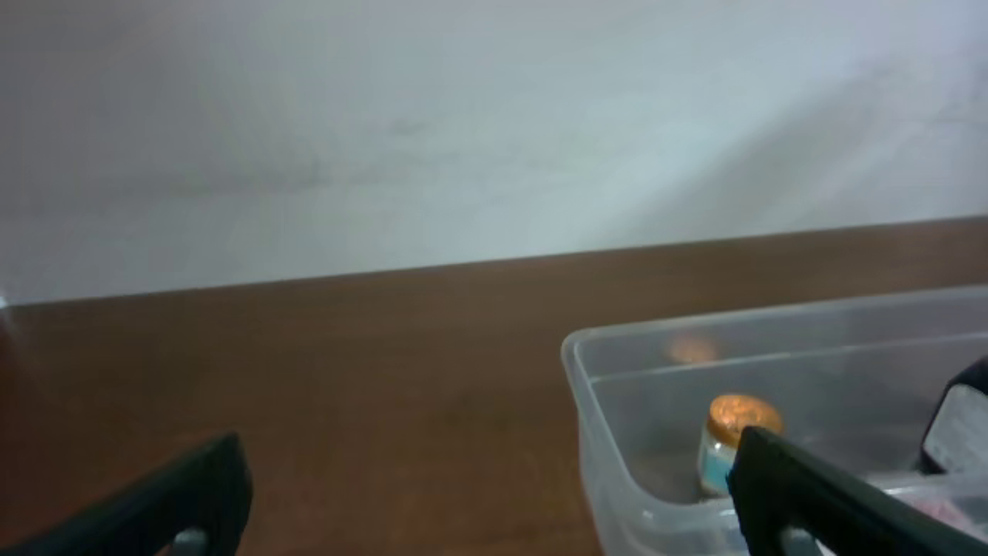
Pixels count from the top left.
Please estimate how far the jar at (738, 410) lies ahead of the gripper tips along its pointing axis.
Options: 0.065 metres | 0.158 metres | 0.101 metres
0.158 metres
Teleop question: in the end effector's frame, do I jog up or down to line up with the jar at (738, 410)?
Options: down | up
down
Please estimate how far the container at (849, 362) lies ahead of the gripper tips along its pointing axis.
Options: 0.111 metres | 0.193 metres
0.193 metres
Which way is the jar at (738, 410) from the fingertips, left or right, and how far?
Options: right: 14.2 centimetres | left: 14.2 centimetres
right: 14.2 centimetres
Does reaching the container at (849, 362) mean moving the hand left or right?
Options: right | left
right
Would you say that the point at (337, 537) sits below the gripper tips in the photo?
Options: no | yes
yes
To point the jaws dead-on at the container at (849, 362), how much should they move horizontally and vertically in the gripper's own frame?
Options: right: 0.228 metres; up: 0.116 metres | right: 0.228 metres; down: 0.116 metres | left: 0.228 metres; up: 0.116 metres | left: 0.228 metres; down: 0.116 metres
right: 0.228 metres; down: 0.116 metres
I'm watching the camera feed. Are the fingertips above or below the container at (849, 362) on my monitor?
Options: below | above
below
